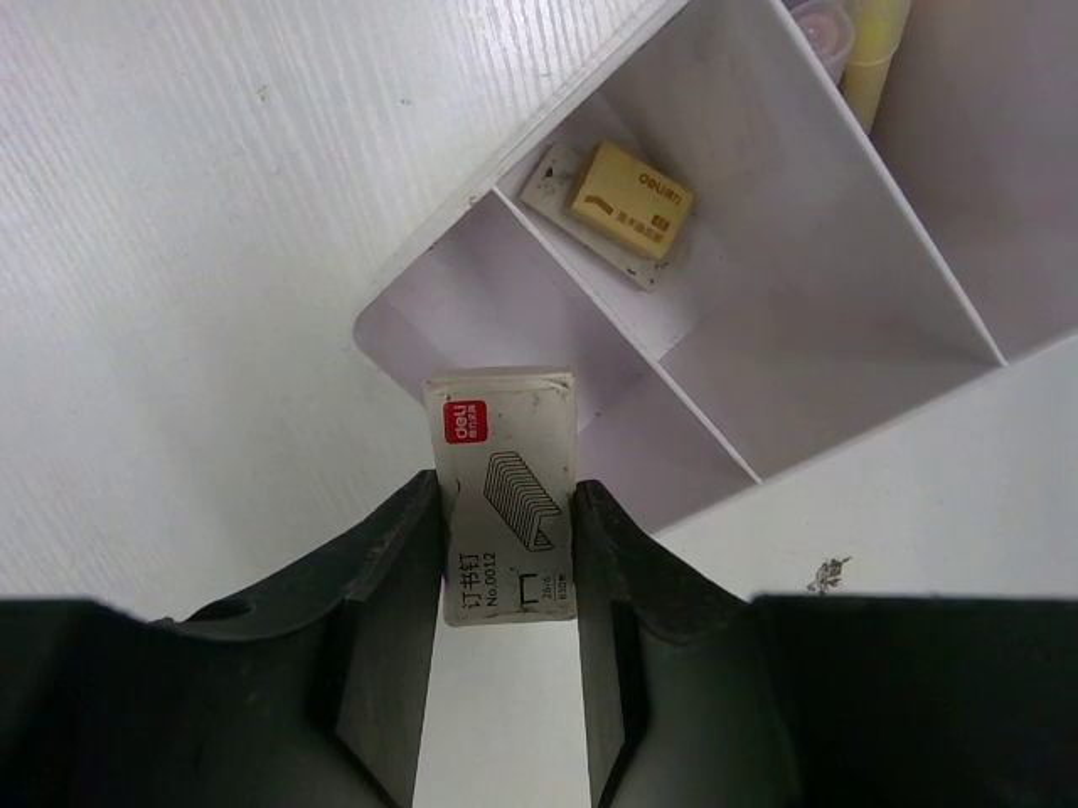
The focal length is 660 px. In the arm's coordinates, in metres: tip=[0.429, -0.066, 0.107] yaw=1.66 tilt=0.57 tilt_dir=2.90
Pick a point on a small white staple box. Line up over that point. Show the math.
Small white staple box: pixel (504, 489)
Going straight down, the gripper lands at: (508, 489)
Error right in the image ≈ -0.003 m
Error up in the image ≈ 0.006 m
Image right, in the arm's axes = (cos(yaw), sin(yaw)) = (cos(1.66), sin(1.66)) = (-0.089, 0.996)
Image up, in the arm's axes = (-sin(yaw), cos(yaw)) = (-0.996, -0.089)
Move = error right × image right + error up × image up = -0.003 × (-0.089, 0.996) + 0.006 × (-0.996, -0.089) = (-0.006, -0.004) m
New position = tip + move = (0.429, -0.066) + (-0.006, -0.004) = (0.423, -0.070) m
Distance to move = √((-0.006)² + (-0.004)²) = 0.007 m
Lined up to begin with (within 0.02 m)? 0.007 < 0.02, so yes
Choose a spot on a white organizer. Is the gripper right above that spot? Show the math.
White organizer: pixel (792, 253)
Going straight down, the gripper lands at: (508, 489)
Error right in the image ≈ 0.078 m
Error up in the image ≈ 0.048 m
Image right, in the arm's axes = (cos(yaw), sin(yaw)) = (cos(1.66), sin(1.66)) = (-0.089, 0.996)
Image up, in the arm's axes = (-sin(yaw), cos(yaw)) = (-0.996, -0.089)
Move = error right × image right + error up × image up = 0.078 × (-0.089, 0.996) + 0.048 × (-0.996, -0.089) = (-0.055, 0.073) m
New position = tip + move = (0.429, -0.066) + (-0.055, 0.073) = (0.374, 0.007) m
Distance to move = √((-0.055)² + 0.073²) = 0.091 m
Lined up (within 0.02 m)? 0.091 ≥ 0.02, so no
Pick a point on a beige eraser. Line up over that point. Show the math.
Beige eraser: pixel (627, 206)
Going straight down, the gripper lands at: (508, 489)
Error right in the image ≈ 0.044 m
Error up in the image ≈ 0.059 m
Image right, in the arm's axes = (cos(yaw), sin(yaw)) = (cos(1.66), sin(1.66)) = (-0.089, 0.996)
Image up, in the arm's axes = (-sin(yaw), cos(yaw)) = (-0.996, -0.089)
Move = error right × image right + error up × image up = 0.044 × (-0.089, 0.996) + 0.059 × (-0.996, -0.089) = (-0.063, 0.039) m
New position = tip + move = (0.429, -0.066) + (-0.063, 0.039) = (0.366, -0.027) m
Distance to move = √((-0.063)² + 0.039²) = 0.074 m
Lined up to begin with (within 0.02 m)? 0.074 ≥ 0.02, so no
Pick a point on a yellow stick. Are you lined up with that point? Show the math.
Yellow stick: pixel (868, 51)
Going straight down, the gripper lands at: (508, 489)
Error right in the image ≈ 0.076 m
Error up in the image ≈ 0.092 m
Image right, in the arm's axes = (cos(yaw), sin(yaw)) = (cos(1.66), sin(1.66)) = (-0.089, 0.996)
Image up, in the arm's axes = (-sin(yaw), cos(yaw)) = (-0.996, -0.089)
Move = error right × image right + error up × image up = 0.076 × (-0.089, 0.996) + 0.092 × (-0.996, -0.089) = (-0.098, 0.068) m
New position = tip + move = (0.429, -0.066) + (-0.098, 0.068) = (0.331, 0.002) m
Distance to move = √((-0.098)² + 0.068²) = 0.119 m
Lined up (within 0.02 m)? 0.119 ≥ 0.02, so no
